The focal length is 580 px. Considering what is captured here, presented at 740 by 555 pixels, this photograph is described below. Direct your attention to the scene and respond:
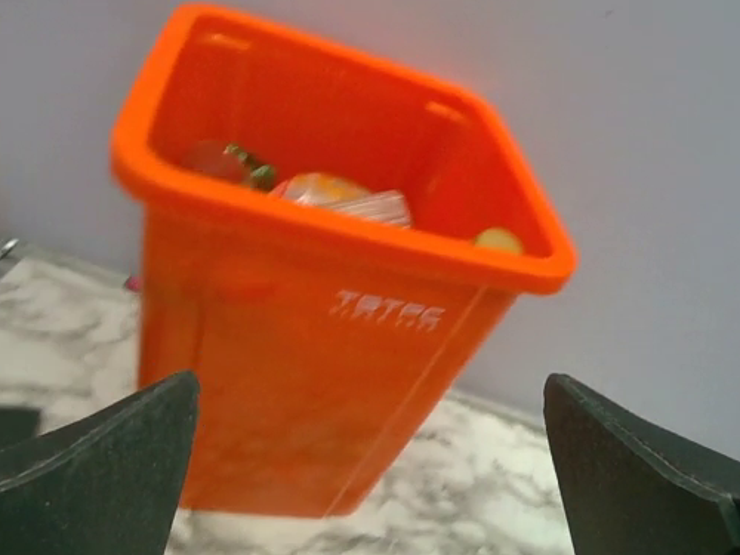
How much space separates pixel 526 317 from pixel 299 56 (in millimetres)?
409

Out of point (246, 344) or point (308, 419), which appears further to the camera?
point (308, 419)

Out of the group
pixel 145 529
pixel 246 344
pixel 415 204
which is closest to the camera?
pixel 145 529

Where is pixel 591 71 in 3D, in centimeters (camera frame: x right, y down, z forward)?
(21.2, -19.6, 55.5)

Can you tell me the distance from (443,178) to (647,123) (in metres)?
0.211

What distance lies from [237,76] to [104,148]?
222mm

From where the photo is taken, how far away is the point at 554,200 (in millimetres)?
635

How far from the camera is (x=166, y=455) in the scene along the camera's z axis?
0.421ft

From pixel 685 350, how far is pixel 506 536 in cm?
33.4

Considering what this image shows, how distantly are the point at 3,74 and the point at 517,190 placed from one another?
1.805 feet

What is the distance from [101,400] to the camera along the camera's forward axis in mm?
619

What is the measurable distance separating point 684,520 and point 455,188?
50.3 cm

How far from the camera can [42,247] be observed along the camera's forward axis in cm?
76.1

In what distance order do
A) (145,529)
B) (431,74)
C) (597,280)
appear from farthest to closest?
(597,280), (431,74), (145,529)

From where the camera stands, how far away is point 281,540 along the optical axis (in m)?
0.561

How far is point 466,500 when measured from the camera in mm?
667

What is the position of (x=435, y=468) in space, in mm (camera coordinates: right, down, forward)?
(80, 232, 689)

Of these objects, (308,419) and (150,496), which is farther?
(308,419)

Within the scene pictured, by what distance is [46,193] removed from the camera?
2.350 feet

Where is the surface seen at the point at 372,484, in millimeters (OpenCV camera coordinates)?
(2, 207, 568)

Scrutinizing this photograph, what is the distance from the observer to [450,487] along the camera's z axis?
2.215ft

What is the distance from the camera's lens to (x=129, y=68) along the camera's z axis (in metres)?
0.616

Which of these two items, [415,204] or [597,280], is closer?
[415,204]
